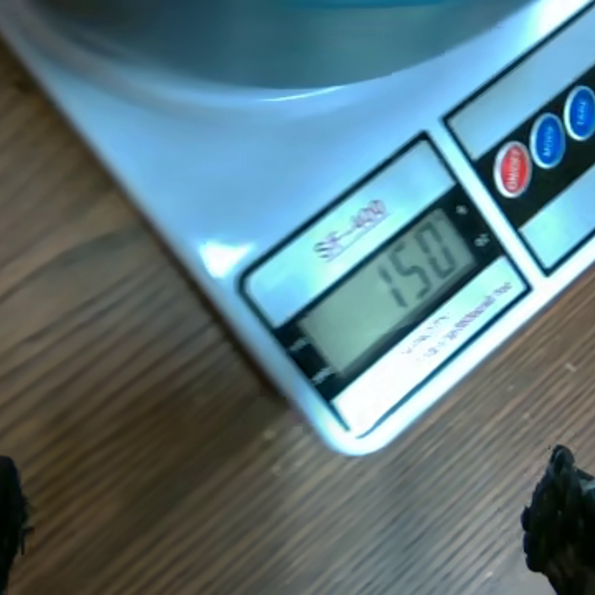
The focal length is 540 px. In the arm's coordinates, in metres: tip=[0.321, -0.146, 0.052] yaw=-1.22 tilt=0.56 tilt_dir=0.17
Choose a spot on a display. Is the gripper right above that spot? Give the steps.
Display: pixel (394, 283)
Spot straight below the gripper: (261, 433)
Error right in the image ≈ 0.034 m
Error up in the image ≈ 0.043 m
Image right, in the arm's axes = (cos(yaw), sin(yaw)) = (cos(-1.22), sin(-1.22)) = (0.344, -0.939)
Image up, in the arm's axes = (-sin(yaw), cos(yaw)) = (0.939, 0.344)
Move = error right × image right + error up × image up = 0.034 × (0.344, -0.939) + 0.043 × (0.939, 0.344) = (0.052, -0.017) m
Target = tip + move = (0.321, -0.146) + (0.052, -0.017) = (0.373, -0.163) m
Length of the move = √(0.052² + (-0.017)²) = 0.055 m
Lined up (within 0.02 m)? 0.055 ≥ 0.02, so no
